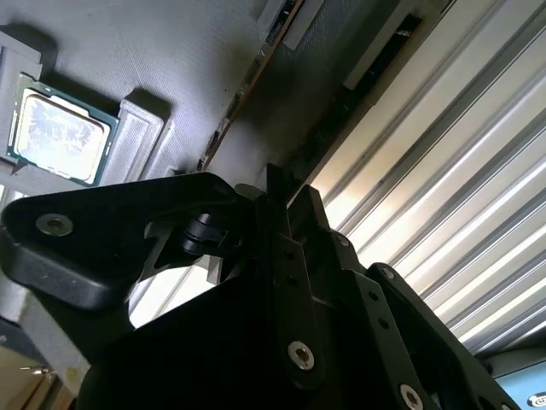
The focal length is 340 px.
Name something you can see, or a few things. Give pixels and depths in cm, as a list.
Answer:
- grey holder (135,137): 13.8 cm
- ribbed tabletop (461,172): 17.3 cm
- small square metal-topped processor chip (60,137): 13.4 cm
- ram (245,95): 14.1 cm

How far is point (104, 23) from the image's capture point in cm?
12.5

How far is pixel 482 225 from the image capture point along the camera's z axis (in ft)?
0.629

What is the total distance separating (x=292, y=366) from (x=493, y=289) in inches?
8.54

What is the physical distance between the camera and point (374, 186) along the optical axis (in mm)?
175

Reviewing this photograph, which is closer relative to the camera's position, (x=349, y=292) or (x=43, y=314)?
(x=43, y=314)

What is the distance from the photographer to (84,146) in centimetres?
13.7

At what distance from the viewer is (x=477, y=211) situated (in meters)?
0.187

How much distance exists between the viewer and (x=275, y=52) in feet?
0.443

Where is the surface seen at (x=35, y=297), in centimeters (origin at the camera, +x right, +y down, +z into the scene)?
(-4.5, 1.8, 6.4)

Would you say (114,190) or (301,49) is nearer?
(114,190)

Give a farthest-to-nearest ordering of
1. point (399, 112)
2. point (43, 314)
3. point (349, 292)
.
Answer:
1. point (399, 112)
2. point (349, 292)
3. point (43, 314)

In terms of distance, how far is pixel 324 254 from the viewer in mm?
112

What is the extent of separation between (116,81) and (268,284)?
0.109 m

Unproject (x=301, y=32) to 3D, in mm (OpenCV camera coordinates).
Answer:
(11, -65, 128)

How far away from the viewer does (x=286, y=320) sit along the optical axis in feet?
0.222

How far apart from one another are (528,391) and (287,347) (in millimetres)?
257

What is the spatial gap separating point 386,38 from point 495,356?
0.845 feet
